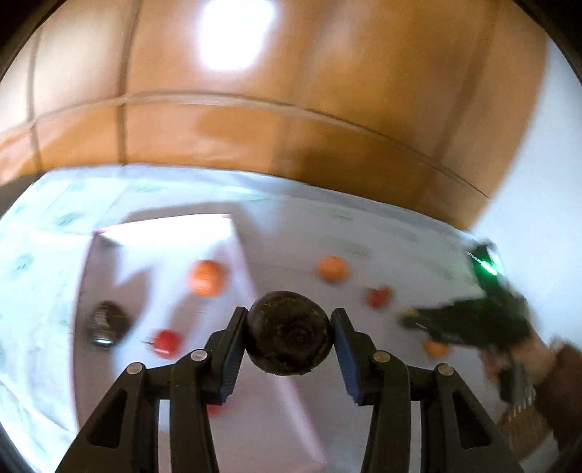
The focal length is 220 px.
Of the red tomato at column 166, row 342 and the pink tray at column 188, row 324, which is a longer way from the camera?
I think the pink tray.
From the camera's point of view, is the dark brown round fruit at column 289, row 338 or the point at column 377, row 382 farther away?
It's the dark brown round fruit at column 289, row 338.
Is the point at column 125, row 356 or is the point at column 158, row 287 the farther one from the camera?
The point at column 158, row 287, I'd say.
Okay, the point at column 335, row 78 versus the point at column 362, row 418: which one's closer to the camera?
The point at column 362, row 418 is closest.
